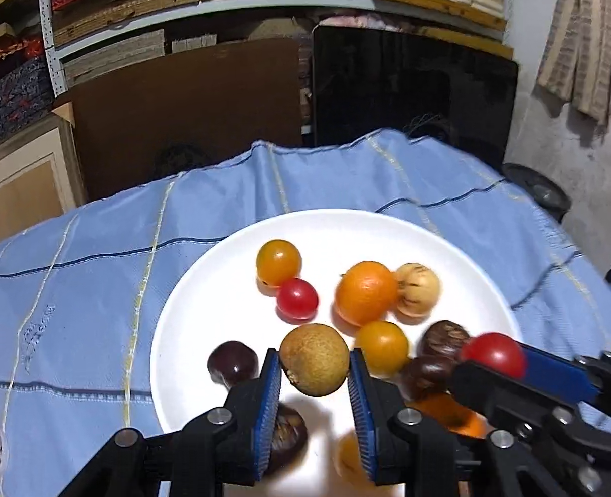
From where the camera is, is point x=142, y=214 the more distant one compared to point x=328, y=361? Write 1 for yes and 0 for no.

1

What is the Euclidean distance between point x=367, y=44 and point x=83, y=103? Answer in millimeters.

roughly 994 mm

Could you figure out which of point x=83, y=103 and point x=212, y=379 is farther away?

The more distant is point x=83, y=103.

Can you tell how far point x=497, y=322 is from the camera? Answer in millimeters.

That's 198 mm.

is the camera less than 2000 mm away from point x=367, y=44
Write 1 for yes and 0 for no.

1

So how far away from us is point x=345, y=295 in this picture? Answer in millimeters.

I'd say 203 mm.

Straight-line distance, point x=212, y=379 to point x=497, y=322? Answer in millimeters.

Just about 213 mm.

